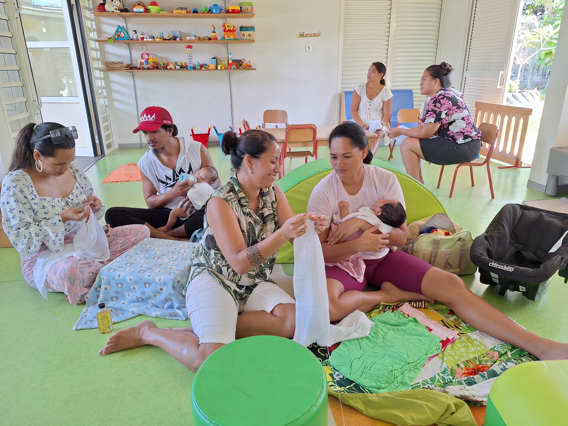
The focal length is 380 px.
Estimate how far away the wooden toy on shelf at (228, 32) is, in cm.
669.9
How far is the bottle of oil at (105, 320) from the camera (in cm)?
213.3
